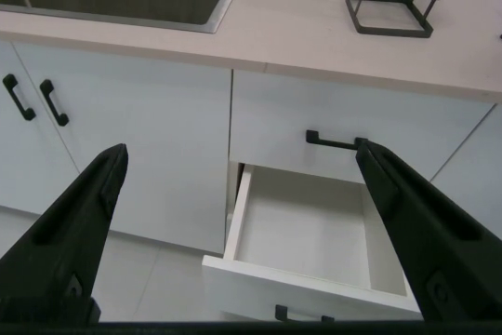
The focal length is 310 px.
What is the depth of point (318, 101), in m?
0.479
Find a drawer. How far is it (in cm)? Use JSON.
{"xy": [419, 124], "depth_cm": 47.4}
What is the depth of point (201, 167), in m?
0.660
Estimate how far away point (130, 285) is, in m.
0.986
